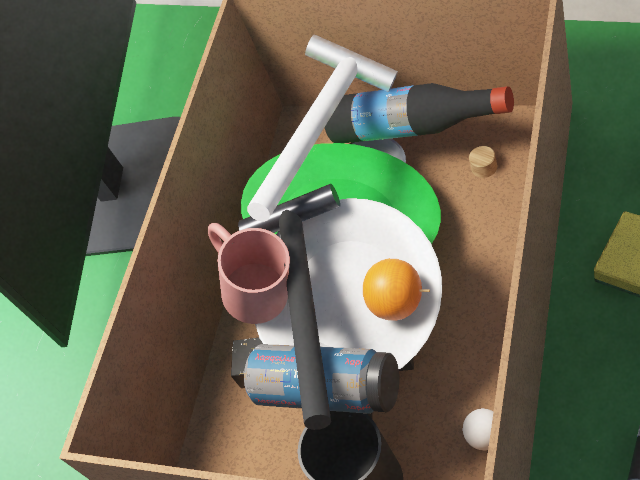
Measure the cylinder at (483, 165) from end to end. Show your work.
Physical size ≈ 3.8 cm
Edges: (480, 147), (486, 177)
Size in the image = sqrt((486 - 480)^2 + (177 - 147)^2) = 31 px
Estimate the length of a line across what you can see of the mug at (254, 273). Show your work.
Physical size ≈ 10.2 cm
Edges: (245, 229), (265, 321)
Size in the image = sqrt((265 - 245)^2 + (321 - 229)^2) = 94 px
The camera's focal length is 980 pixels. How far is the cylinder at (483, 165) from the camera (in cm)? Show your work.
Depth = focal length * physical size / size in the image = 980 * 3.8 / 31 = 120.1 cm
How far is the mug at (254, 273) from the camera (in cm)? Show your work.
Depth = focal length * physical size / size in the image = 980 * 10.2 / 94 = 106.3 cm
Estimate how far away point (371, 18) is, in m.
1.18
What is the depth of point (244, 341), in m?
1.14
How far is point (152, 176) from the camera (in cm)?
136.1
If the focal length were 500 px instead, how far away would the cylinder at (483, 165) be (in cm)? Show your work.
Depth = focal length * physical size / size in the image = 500 * 3.8 / 31 = 61.3 cm
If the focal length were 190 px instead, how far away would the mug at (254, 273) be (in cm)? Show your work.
Depth = focal length * physical size / size in the image = 190 * 10.2 / 94 = 20.6 cm
